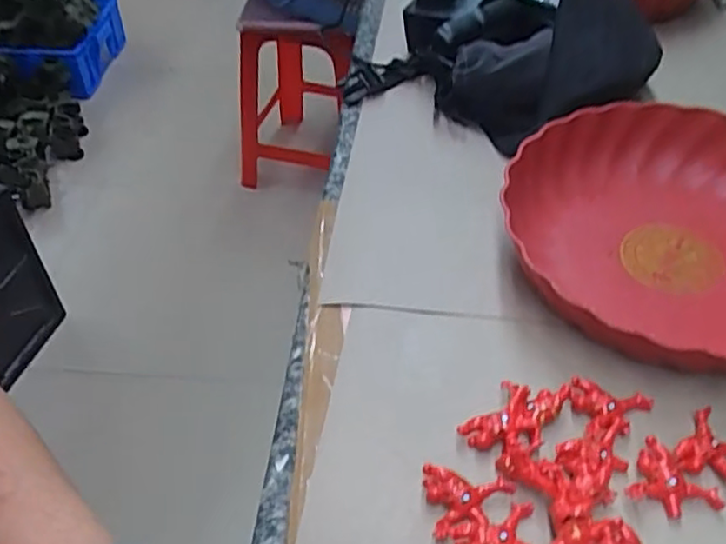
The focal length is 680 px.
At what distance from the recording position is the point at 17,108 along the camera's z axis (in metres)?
2.176

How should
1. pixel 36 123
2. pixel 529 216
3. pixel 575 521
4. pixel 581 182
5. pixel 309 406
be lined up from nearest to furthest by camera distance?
pixel 575 521
pixel 309 406
pixel 529 216
pixel 581 182
pixel 36 123

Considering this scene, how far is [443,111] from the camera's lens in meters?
0.642

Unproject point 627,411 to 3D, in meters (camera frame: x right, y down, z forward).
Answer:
(0.156, 0.083, 0.393)

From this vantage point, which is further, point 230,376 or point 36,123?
point 36,123

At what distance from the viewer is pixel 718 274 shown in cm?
48.8

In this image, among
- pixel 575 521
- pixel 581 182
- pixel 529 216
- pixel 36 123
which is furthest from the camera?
pixel 36 123

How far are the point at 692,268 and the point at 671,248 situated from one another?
21 mm

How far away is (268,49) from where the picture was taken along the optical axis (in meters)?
1.660

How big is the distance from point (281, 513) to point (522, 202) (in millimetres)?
281

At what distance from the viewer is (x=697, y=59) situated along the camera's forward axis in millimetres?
755

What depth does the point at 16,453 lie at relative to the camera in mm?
283

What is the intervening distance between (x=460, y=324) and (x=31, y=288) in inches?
46.72

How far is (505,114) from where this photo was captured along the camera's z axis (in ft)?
2.073

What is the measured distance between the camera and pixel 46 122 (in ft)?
7.000

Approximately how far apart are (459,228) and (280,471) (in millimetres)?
306

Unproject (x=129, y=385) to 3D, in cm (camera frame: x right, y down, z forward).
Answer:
(-48.8, 24.0, 141.5)

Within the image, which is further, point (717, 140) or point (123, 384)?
point (123, 384)

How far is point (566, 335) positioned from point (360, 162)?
0.841 ft

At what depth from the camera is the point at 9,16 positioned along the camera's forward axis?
2.250 metres

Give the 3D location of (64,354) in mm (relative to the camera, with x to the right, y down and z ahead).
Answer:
(-639, 181, 1457)

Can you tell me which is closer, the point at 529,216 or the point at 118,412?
the point at 529,216

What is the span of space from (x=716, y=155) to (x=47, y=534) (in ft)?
1.768
